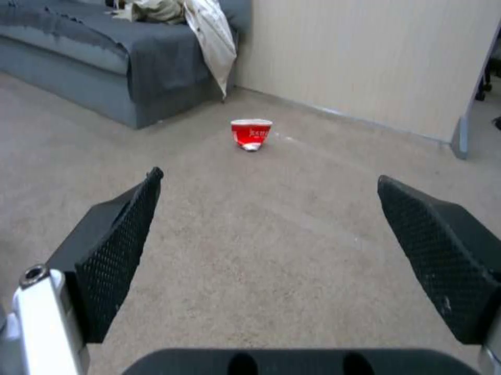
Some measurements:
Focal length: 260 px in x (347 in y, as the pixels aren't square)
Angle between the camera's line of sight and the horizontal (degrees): 29°
